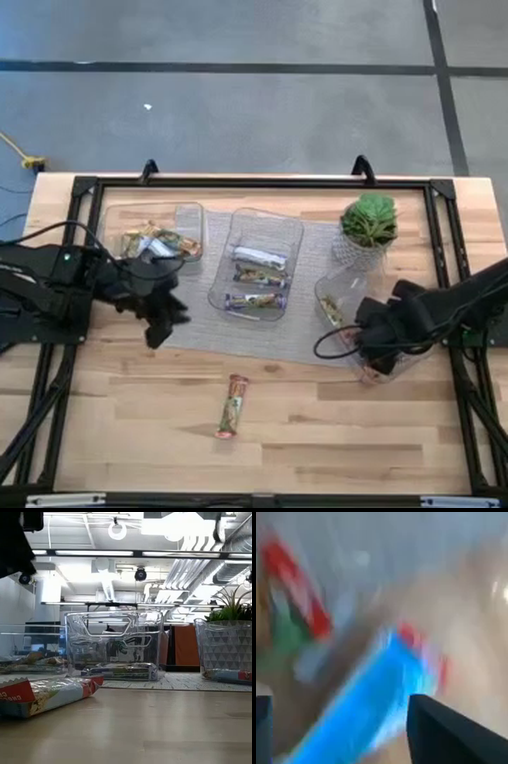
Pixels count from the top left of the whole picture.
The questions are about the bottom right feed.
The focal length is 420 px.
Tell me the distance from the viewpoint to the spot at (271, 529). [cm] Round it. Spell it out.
sixteen centimetres
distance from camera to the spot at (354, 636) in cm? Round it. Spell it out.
nineteen centimetres
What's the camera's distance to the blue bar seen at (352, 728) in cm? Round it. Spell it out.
seventeen centimetres
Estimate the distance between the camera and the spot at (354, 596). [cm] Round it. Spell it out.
eighteen centimetres
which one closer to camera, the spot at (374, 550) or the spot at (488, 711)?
the spot at (374, 550)
